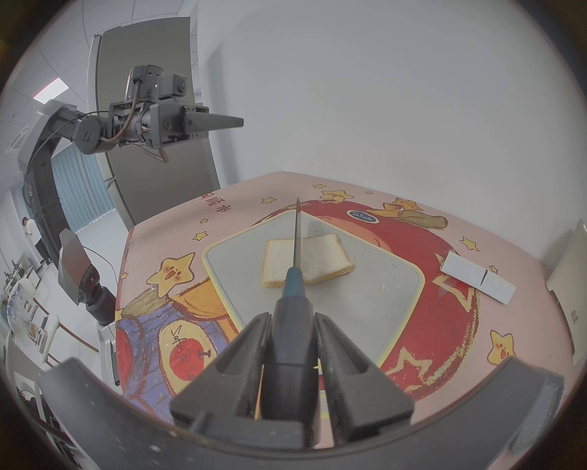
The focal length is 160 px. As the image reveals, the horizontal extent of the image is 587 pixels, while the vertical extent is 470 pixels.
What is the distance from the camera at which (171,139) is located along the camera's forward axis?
13.9 cm

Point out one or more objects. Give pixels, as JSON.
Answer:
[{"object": "grey cutting board", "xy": [372, 294]}, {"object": "folded white card", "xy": [478, 277]}, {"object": "dark knife", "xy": [298, 236]}]

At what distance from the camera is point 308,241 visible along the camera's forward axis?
20.6 centimetres
